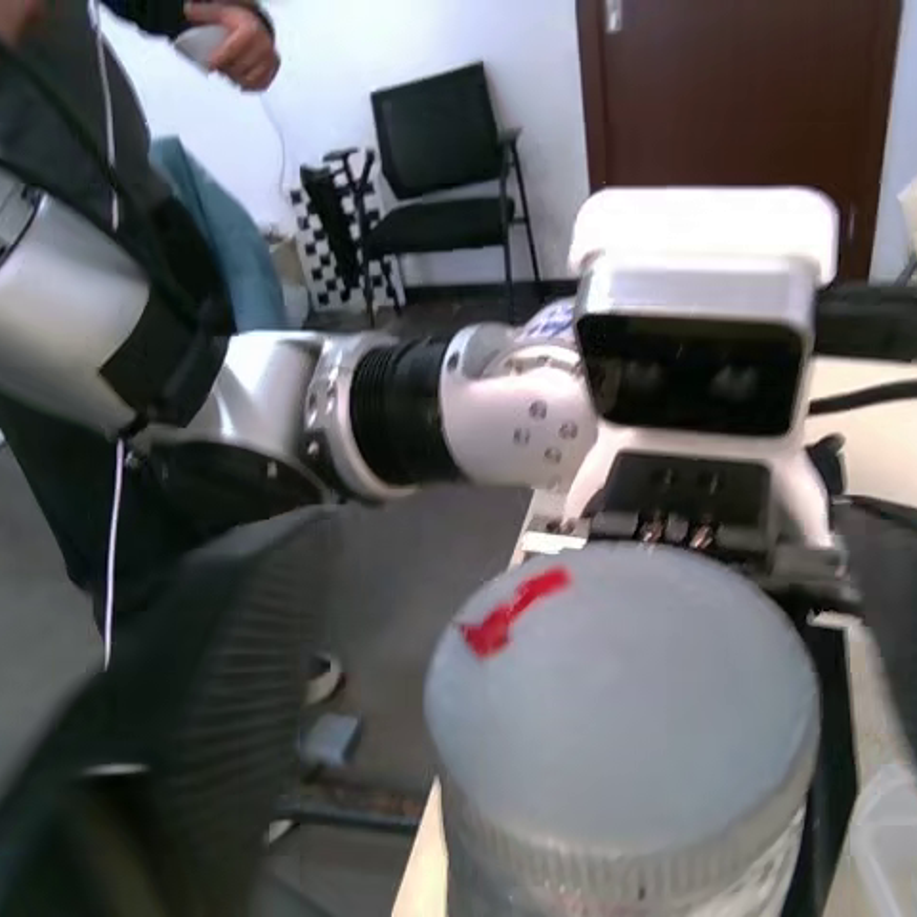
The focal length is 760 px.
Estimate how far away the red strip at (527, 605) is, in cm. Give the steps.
Physical span ≈ 1.5 cm
Edges: (470, 644), (570, 577)
Span in the image = √((570 − 470)² + (644 − 577)²) = 120 px
Depth = focal length × physical span / span in the image = 760 × 1.5 / 120 = 9.5 cm
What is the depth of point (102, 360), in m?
0.249
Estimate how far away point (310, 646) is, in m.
0.085
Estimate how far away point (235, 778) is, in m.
0.067
